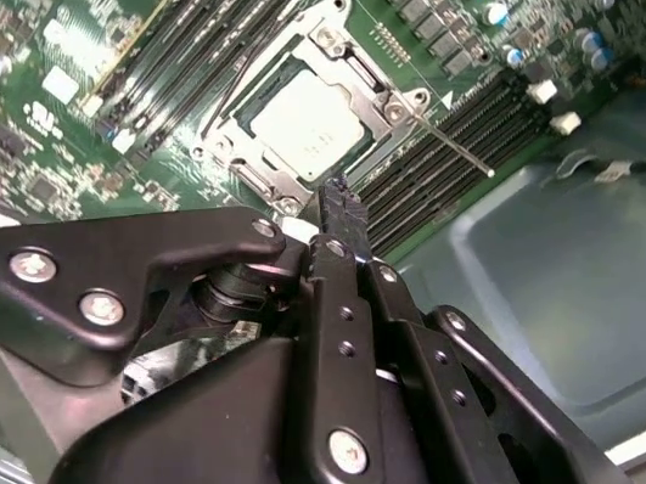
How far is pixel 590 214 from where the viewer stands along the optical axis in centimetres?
20.2

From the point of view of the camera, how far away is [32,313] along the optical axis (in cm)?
6.2

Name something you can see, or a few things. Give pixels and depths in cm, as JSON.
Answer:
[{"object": "chip", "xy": [308, 122], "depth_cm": 22.3}, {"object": "thin lever", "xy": [460, 152], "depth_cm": 23.9}]

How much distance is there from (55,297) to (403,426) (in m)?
0.06

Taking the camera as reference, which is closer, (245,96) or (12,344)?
(12,344)

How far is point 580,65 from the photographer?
0.22m

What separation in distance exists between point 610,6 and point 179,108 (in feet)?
0.64

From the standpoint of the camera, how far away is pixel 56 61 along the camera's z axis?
21.1 cm

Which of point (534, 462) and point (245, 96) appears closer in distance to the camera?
point (534, 462)

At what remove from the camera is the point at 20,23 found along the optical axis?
0.20 meters

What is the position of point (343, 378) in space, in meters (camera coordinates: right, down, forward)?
(0.003, 0.022, 0.076)

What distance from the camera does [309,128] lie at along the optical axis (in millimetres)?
224

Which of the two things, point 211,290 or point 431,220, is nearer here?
point 211,290

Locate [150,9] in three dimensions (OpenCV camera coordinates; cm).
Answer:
(-7.5, -10.1, 20.3)

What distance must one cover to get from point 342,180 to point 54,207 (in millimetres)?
167

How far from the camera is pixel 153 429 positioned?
0.06 metres

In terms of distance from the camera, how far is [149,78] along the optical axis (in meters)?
0.21

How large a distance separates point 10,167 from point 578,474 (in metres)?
0.27
